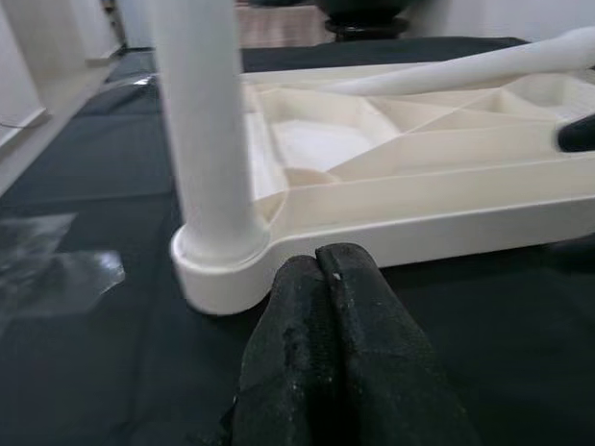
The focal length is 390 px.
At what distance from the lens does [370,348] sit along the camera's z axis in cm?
6.1

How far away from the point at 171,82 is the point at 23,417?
0.560 feet

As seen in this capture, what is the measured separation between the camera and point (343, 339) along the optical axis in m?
0.06

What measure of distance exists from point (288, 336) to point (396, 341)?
1.7 cm

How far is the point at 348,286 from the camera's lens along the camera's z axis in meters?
0.07

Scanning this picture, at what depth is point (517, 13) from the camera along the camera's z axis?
2.824 feet

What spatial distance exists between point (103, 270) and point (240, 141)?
14.8 centimetres

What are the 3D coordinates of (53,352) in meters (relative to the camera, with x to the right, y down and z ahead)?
(-0.134, 0.071, 0.213)

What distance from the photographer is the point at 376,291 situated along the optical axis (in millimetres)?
72

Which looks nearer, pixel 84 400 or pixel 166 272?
pixel 84 400

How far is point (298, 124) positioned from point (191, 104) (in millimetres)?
266

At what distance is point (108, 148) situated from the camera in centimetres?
41.7

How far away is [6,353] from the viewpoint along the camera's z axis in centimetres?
21.2

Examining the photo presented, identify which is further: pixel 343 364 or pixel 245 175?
pixel 245 175

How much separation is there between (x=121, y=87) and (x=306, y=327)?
23.77 inches

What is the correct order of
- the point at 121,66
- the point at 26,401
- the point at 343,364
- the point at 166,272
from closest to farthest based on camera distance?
the point at 343,364 → the point at 26,401 → the point at 166,272 → the point at 121,66

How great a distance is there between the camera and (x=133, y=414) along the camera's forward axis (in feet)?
0.61

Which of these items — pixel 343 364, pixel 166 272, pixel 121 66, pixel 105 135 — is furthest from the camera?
pixel 121 66

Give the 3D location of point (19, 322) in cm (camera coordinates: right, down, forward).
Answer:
(-16.3, 5.9, 22.9)

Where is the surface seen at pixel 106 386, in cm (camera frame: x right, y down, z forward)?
(-9.7, 8.3, 19.8)

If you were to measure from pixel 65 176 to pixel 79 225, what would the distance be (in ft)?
0.29

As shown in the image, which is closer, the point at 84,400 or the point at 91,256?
the point at 84,400

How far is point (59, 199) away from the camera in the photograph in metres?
0.34
